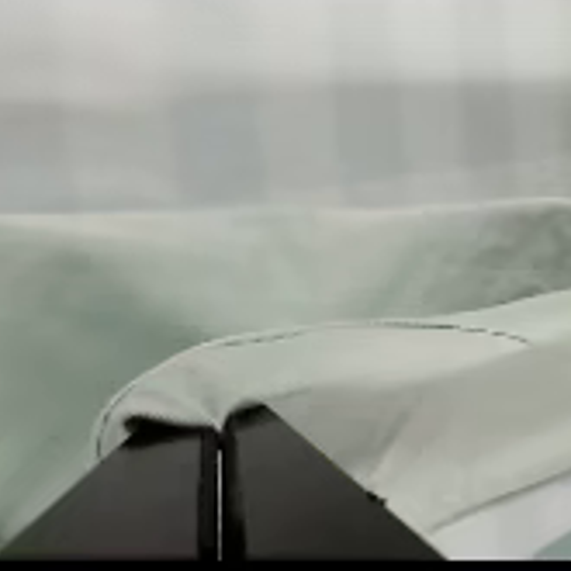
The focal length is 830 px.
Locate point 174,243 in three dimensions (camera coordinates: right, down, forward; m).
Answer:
(-0.039, -0.015, 0.289)

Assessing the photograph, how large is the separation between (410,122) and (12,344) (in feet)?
0.657

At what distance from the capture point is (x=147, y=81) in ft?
0.931

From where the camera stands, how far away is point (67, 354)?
0.262 metres

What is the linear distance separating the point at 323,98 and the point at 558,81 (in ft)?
0.527

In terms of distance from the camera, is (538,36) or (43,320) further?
(538,36)

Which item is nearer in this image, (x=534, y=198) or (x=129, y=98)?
(x=129, y=98)

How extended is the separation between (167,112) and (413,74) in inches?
5.05

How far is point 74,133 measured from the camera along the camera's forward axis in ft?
0.874

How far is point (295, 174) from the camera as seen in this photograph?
1.069ft

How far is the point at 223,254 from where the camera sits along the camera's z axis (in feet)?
0.994

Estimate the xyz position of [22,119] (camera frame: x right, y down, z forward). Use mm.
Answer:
(-82, -52, 255)

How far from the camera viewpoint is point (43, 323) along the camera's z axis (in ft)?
0.841

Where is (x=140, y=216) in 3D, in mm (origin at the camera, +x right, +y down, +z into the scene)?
(-49, -24, 281)

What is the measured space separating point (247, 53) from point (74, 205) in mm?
93

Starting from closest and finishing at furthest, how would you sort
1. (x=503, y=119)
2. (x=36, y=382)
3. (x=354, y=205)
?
1. (x=36, y=382)
2. (x=354, y=205)
3. (x=503, y=119)

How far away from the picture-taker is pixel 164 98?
288 mm

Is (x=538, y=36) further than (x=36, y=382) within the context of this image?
Yes

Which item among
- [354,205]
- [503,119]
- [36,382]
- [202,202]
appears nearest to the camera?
[36,382]

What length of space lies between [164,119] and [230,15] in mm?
50

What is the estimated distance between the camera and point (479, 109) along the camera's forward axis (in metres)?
0.394

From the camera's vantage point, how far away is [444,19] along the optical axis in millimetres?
379

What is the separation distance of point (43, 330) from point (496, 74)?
0.838 feet
